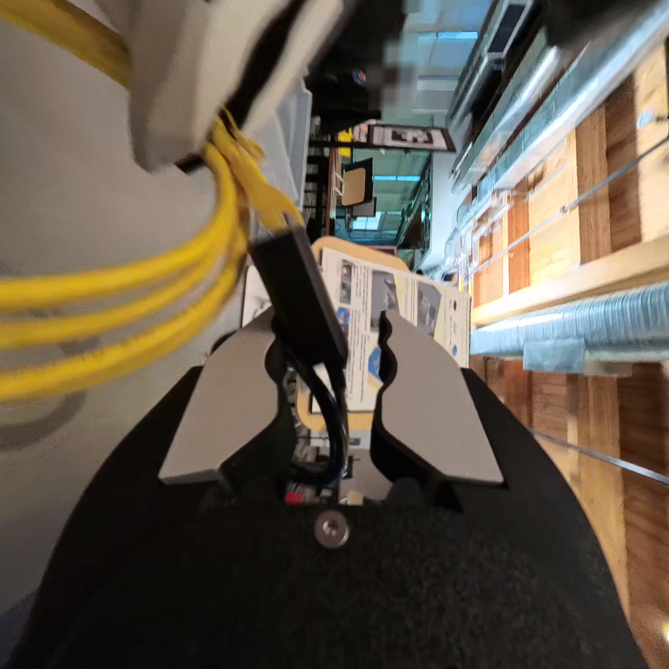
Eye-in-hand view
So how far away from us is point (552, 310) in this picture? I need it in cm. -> Approx. 247.5 cm
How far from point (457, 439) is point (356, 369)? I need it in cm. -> Approx. 43.8 cm
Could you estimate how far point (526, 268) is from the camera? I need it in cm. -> Approx. 404.4 cm
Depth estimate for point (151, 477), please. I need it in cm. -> Approx. 6.0 cm
